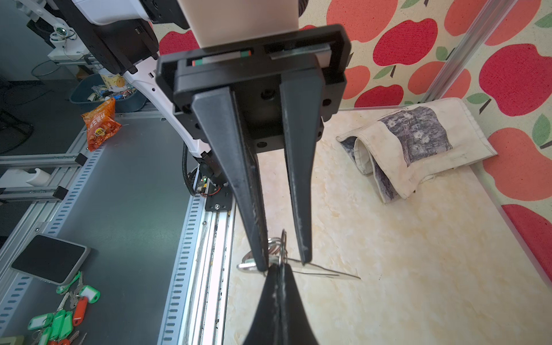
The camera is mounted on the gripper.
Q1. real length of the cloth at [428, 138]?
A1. 35.0 cm

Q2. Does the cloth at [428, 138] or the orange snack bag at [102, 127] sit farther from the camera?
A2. the orange snack bag

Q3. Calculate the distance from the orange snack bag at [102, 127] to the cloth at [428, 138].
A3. 101.7 cm

